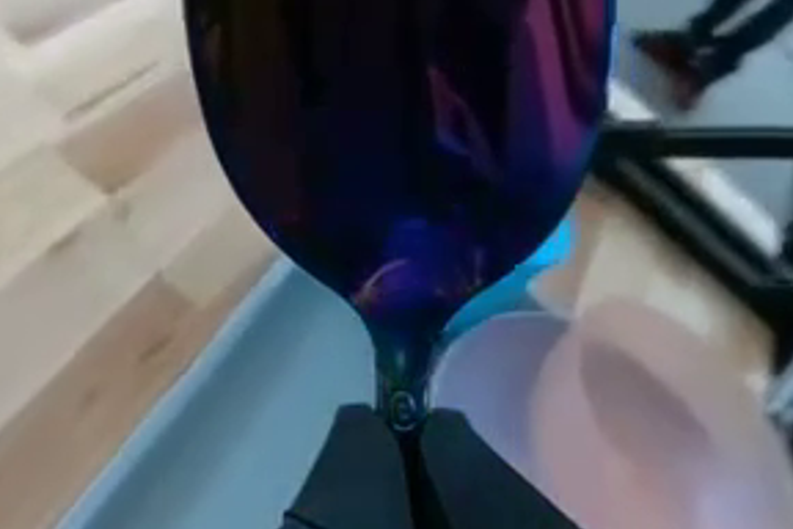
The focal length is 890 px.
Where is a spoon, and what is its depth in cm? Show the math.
Location: (395, 50)
Edge pixels: (196, 79), (607, 79)
Apparent span = 607 - 196 = 411 px
Real span ≈ 4.4 cm
Depth = focal length · real span / apparent span = 890 · 4.4 / 411 = 9.5 cm
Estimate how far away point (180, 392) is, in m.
0.387
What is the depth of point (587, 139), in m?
0.097
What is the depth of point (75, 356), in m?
0.391
